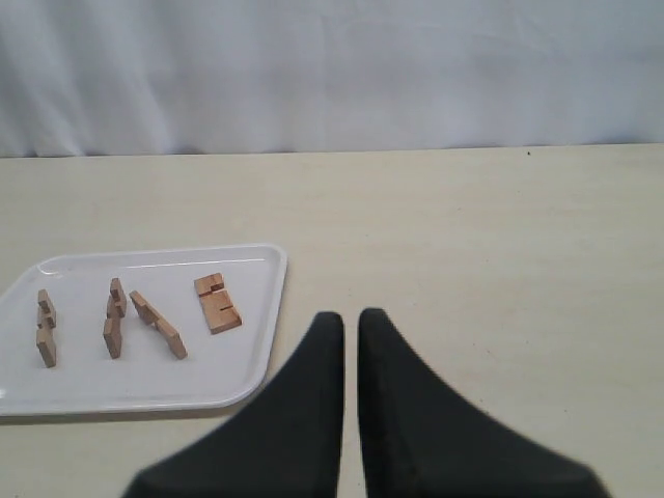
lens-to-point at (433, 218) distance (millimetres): 534
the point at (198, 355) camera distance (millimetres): 387
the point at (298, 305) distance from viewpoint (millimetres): 429
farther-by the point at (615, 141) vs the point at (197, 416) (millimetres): 312
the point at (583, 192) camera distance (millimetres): 556
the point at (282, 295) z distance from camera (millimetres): 442
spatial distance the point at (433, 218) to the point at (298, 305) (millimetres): 186
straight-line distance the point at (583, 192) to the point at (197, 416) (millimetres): 450
